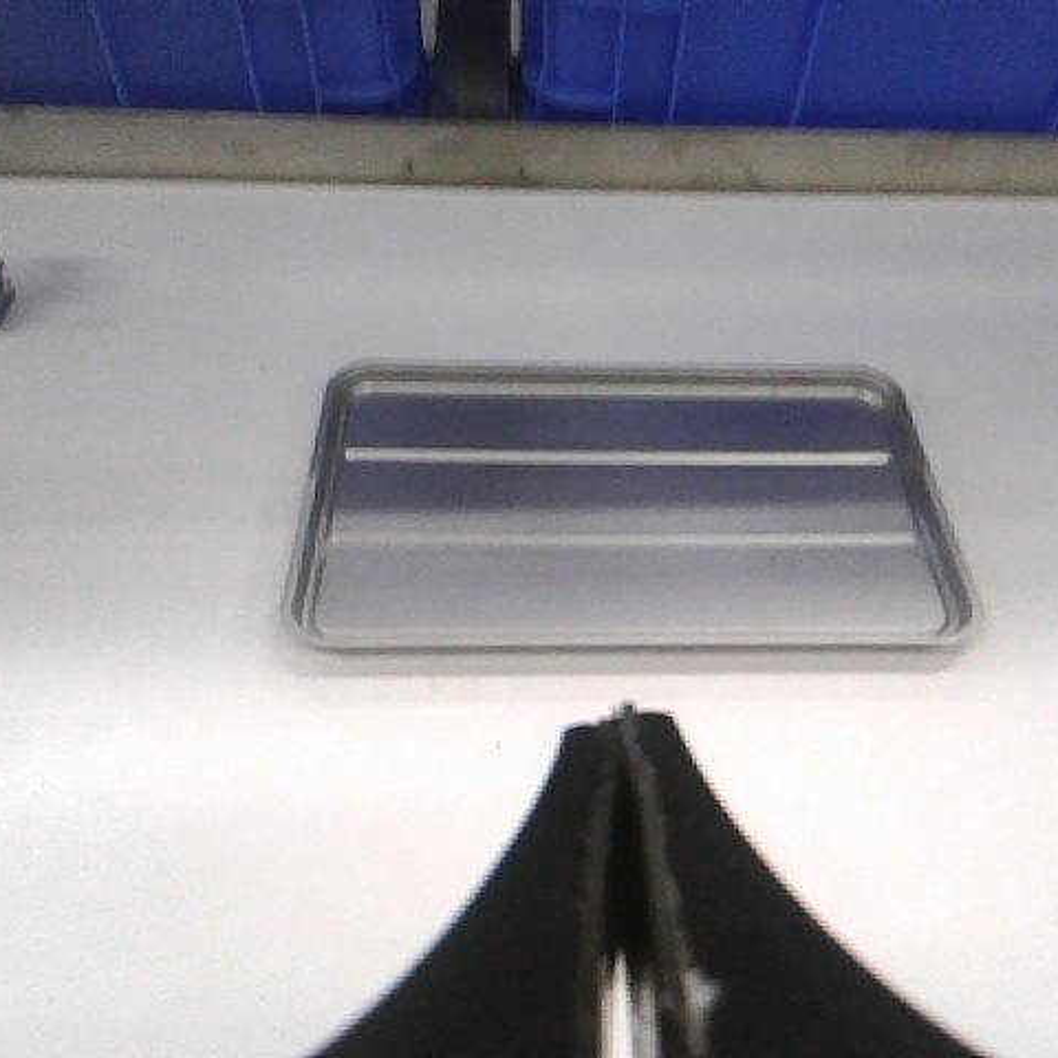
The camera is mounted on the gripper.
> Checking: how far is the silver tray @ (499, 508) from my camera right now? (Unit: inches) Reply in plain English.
Seen from the camera, the silver tray @ (499, 508) lies at a depth of 15.9 in.
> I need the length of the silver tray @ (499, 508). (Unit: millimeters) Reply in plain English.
Lengthwise, the silver tray @ (499, 508) comes in at around 236 mm.
